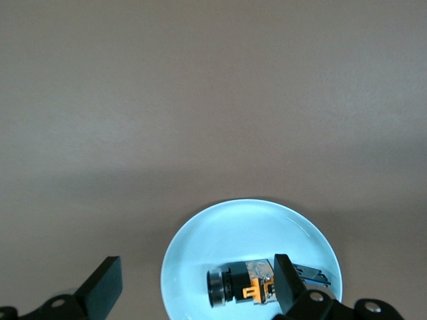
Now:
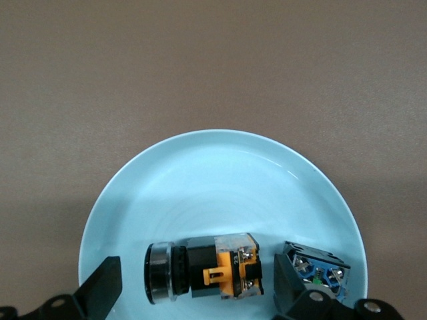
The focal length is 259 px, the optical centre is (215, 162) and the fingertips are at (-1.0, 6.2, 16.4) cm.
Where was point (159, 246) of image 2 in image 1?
[214, 272]
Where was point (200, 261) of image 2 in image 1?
[240, 283]
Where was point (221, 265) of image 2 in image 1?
[253, 285]
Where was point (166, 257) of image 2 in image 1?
[219, 280]
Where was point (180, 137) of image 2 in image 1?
[223, 203]
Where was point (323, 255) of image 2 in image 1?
[315, 274]
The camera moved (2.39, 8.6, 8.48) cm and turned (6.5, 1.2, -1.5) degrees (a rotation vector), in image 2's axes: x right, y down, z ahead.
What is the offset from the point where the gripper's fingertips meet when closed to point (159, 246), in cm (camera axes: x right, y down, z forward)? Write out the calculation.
Match in image 1: (214, 272)
Lens distortion: small
With the camera's turn undone = (214, 272) rotated by (-6.5, -1.2, 1.5) degrees = (205, 309)
Parallax in y = 309 − 246 = 63 px
Pixels from centre = 309 − 162 = 147 px
Depth = (focal length × move down − pixels from centre × move ahead) ÷ parallax = (259 × 8.6 − 147 × 8.48) ÷ 63 = (2227.4 − 1246.56) ÷ 63 = 980.84 ÷ 63 = 15.6 cm
Right of the camera = (x − centre x) × depth ÷ focal length = (159 − 215) × 15.6 ÷ 259 = -3.4 cm
Down from the camera = (y − centre y) × depth ÷ focal length = (246 − 162) × 15.6 ÷ 259 = 5.1 cm
Offset = (right, down, depth) − fingertips = (-3.4, 5.1, 15.6) − (-1.0, 6.2, 16.4) = (-2.4, -1.1, -0.8) cm
Between the fingers? maybe
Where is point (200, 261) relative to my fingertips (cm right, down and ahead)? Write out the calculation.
Match in image 1: (240, 283)
Lens distortion: small
With the camera's turn undone = (240, 283) rotated by (-6.5, -1.2, 1.5) degrees = (232, 321)
Parallax in y = 321 − 261 = 60 px
Pixels from centre = 321 − 162 = 159 px
Depth = (focal length × move down − pixels from centre × move ahead) ÷ parallax = (259 × 8.6 − 159 × 8.48) ÷ 60 = (2227.4 − 1348.32) ÷ 60 = 879.08 ÷ 60 = 14.7 cm
Right of the camera = (x − centre x) × depth ÷ focal length = (200 − 215) × 14.7 ÷ 259 = -0.9 cm
Down from the camera = (y − centre y) × depth ÷ focal length = (261 − 162) × 14.7 ÷ 259 = 5.6 cm
Offset = (right, down, depth) − fingertips = (-0.9, 5.6, 14.7) − (-1.0, 6.2, 16.4) = (0.1, -0.6, -1.7) cm
Between the fingers? yes
